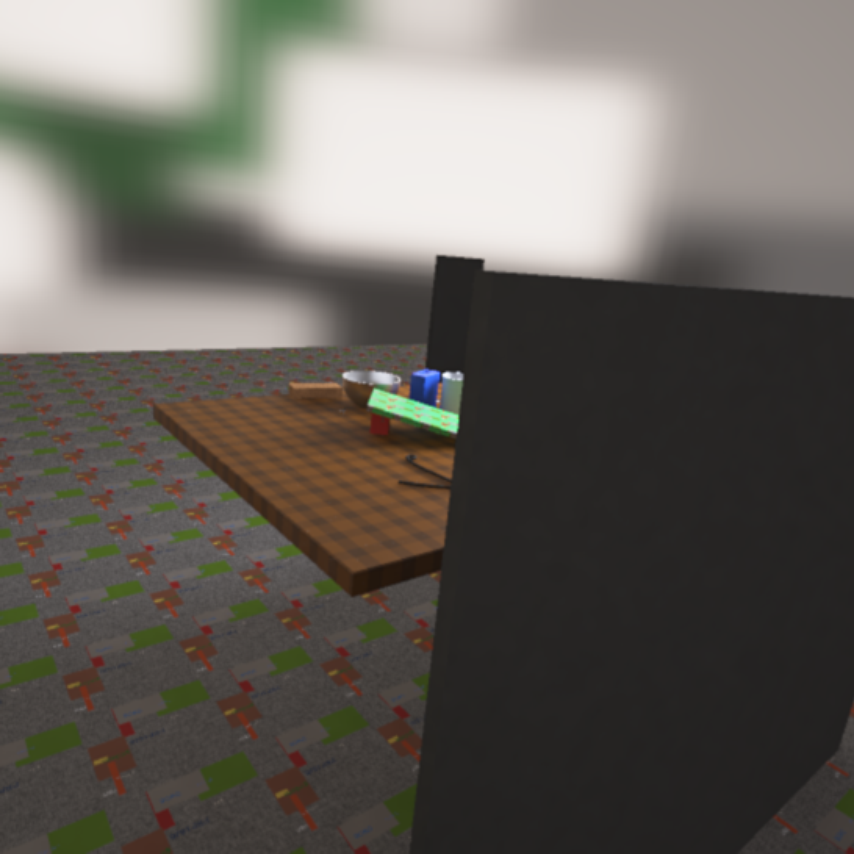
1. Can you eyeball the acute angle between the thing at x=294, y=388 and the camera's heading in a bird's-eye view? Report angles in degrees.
63
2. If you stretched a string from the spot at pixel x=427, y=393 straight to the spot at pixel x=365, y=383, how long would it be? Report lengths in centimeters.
13.3
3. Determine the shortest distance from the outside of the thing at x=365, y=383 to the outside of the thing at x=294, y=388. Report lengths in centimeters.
2.4
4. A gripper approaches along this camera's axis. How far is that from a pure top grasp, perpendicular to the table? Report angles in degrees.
74
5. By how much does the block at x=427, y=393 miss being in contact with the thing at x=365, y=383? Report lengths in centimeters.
2.1
